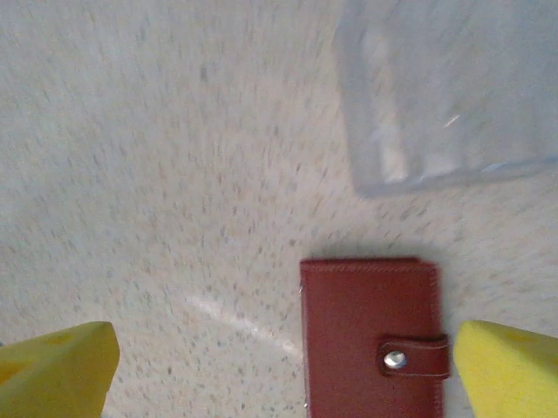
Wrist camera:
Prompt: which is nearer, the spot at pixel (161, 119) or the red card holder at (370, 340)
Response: the red card holder at (370, 340)

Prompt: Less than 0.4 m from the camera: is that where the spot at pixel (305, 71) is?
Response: yes

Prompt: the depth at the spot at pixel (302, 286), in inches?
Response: around 8.1 in

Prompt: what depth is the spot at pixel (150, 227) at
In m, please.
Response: around 0.258 m

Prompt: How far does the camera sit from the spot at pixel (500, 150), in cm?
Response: around 18.5 cm

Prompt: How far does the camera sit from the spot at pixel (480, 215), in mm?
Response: around 189 mm

